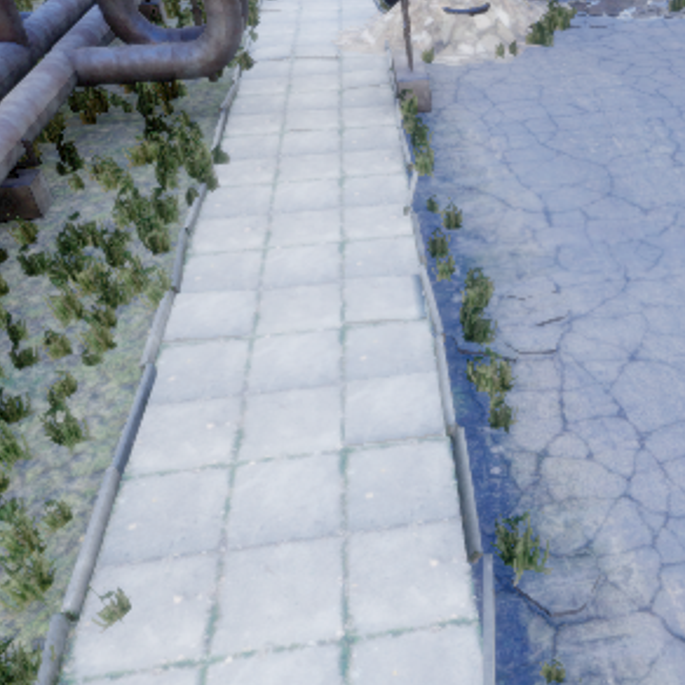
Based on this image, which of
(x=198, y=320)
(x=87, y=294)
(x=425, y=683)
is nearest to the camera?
(x=425, y=683)

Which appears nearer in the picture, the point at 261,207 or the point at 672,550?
the point at 672,550

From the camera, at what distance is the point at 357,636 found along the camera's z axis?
5.56 meters

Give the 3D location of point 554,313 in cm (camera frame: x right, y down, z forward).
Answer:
(246, -33, 834)

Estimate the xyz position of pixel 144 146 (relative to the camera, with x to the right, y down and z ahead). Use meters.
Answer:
(-2.93, -3.03, 13.01)

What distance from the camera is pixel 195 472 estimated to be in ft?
23.8

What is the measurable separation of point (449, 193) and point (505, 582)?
689 cm

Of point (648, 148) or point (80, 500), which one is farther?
point (648, 148)

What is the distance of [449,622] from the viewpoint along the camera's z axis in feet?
18.0

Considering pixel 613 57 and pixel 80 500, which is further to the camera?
pixel 613 57

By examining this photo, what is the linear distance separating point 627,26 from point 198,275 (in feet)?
42.1

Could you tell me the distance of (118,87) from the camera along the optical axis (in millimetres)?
16405

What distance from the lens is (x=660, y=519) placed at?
232 inches

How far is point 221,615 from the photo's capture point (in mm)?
5942

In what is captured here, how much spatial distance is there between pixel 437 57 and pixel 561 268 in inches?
341

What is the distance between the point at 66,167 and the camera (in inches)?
514

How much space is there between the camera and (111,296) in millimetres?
9496

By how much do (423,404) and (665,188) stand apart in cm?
583

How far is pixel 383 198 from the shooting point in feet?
37.1

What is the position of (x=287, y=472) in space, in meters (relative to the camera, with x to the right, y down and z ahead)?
(-0.44, 1.21, 7.06)

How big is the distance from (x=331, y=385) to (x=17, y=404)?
3.15 meters

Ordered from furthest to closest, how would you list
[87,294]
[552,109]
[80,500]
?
[552,109] → [87,294] → [80,500]

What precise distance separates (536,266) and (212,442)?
4.49 meters
